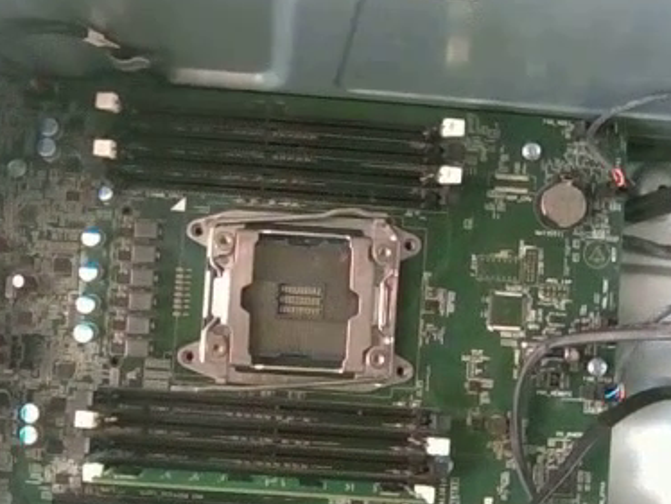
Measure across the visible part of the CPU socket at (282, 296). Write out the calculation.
Actual size ~ 8.3 cm
Edges: (204, 293), (394, 302)
Apparent size = sqrt((394 - 204)**2 + (302 - 293)**2) = 190 px
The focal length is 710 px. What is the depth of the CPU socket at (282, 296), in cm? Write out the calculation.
Depth = focal length * actual size / apparent size = 710 * 8.3 / 190 = 31.0 cm
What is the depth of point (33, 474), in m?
0.308
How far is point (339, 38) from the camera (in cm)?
25.4
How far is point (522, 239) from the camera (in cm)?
31.6
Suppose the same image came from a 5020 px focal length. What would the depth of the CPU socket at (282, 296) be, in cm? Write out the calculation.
Depth = focal length * actual size / apparent size = 5020 * 8.3 / 190 = 219.3 cm
